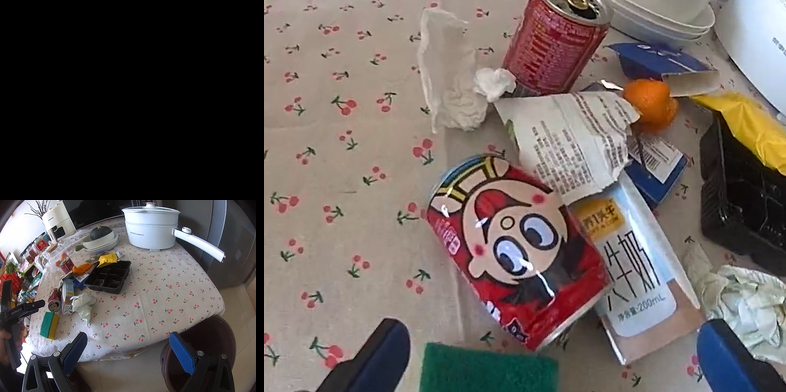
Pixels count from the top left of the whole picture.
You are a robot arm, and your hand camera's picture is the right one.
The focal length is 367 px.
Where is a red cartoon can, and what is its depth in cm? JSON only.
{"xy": [518, 250], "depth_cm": 14.3}
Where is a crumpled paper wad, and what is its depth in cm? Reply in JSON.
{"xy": [753, 304], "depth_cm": 17.0}
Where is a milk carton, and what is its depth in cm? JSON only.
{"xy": [631, 276], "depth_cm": 17.7}
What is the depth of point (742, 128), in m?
0.254
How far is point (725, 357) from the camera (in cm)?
8.8
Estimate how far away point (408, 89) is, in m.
0.221
